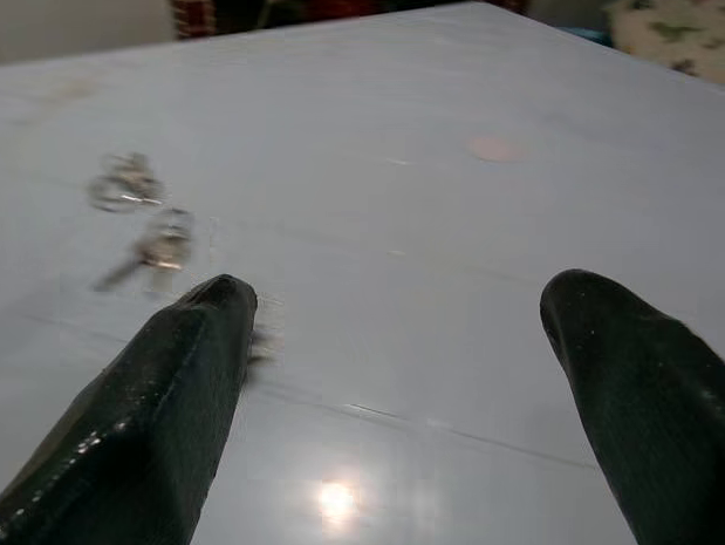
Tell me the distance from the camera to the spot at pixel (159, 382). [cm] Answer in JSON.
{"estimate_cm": 6.2}
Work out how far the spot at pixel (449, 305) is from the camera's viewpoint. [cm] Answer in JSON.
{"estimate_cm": 26.3}
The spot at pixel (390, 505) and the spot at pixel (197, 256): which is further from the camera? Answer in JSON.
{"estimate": "spot at pixel (197, 256)"}
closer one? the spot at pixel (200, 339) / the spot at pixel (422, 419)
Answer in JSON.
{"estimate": "spot at pixel (200, 339)"}
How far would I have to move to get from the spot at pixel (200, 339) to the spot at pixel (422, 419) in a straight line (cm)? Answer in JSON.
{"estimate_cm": 15.7}
